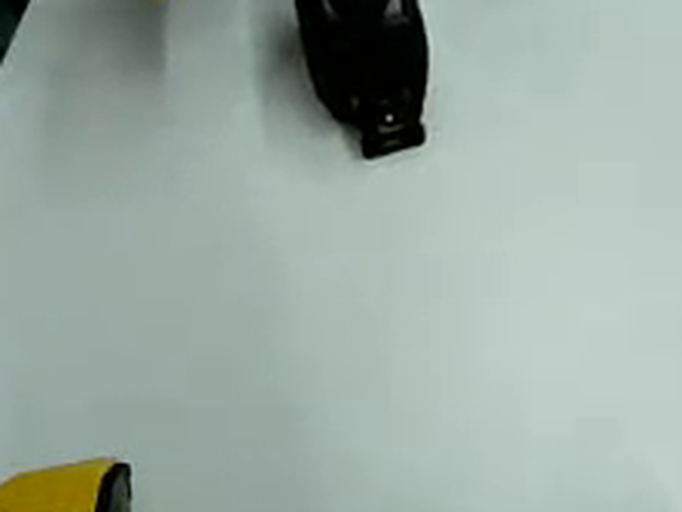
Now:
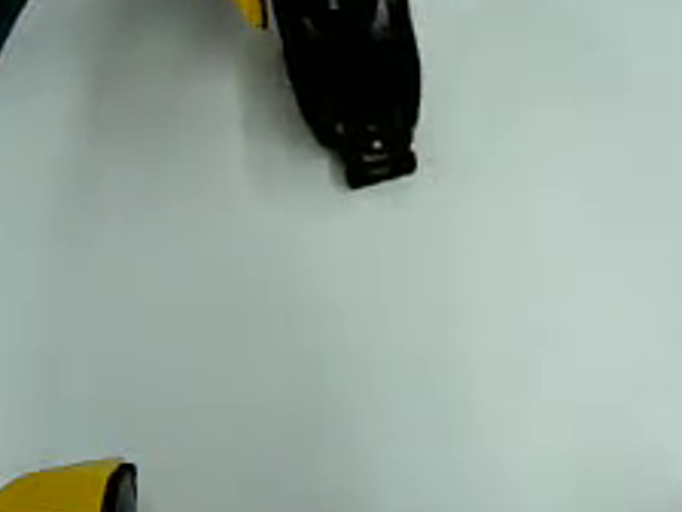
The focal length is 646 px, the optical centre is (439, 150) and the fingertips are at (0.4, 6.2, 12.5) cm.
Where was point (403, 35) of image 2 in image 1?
[413, 19]
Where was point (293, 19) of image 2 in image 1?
[312, 3]
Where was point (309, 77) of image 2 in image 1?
[322, 56]
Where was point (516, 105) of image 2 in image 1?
[511, 89]
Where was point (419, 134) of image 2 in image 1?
[424, 114]
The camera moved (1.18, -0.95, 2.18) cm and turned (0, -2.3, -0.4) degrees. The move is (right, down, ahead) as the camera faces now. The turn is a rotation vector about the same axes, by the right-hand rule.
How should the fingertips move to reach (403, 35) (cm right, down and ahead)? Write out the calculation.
In image 1: (413, 19)
Lens distortion: small
With the camera's turn undone = (413, 19) rotated by (0, 2.3, 0.4) degrees = (440, 19)
Shift in x = 440 - 403 = 37 px
Pixels from centre = 440 - 439 = 1 px
Depth = (focal length × move right - pixels from centre × move ahead) / shift = (646 × 1.18 - 1 × 2.18) / 37 = (762.28 - 2.18) / 37 = 760.1 / 37 = 20.5 cm
Right of the camera = (x - centre x) × depth / focal length = (403 - 439) × 20.5 / 646 = -1.1 cm
Down from the camera = (y - centre y) × depth / focal length = (35 - 150) × 20.5 / 646 = -3.6 cm
From the fingertips = (right, down, depth) - fingertips = (-1.1, -3.6, 20.5) - (0.4, 6.2, 12.5) = (-1.5, -9.8, 8.0) cm
Between the fingers? no
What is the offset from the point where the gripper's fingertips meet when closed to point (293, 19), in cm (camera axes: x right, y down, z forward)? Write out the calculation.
In image 1: (312, 3)
Lens distortion: small
With the camera's turn undone = (312, 3) rotated by (0, 2.3, 0.4) degrees = (340, 3)
Shift in x = 340 - 293 = 47 px
Pixels from centre = 340 - 439 = -99 px
Depth = (focal length × move right - pixels from centre × move ahead) / shift = (646 × 1.18 - (-99) × 2.18) / 47 = (762.28 - (-215.82)) / 47 = 978.1 / 47 = 20.8 cm
Right of the camera ≈ -4.8 cm
Down from the camera ≈ -4.4 cm
From the fingertips = (right, down, depth) - fingertips = (-4.8, -4.4, 20.8) - (0.4, 6.2, 12.5) = (-5.2, -10.6, 8.3) cm
Between the fingers? no
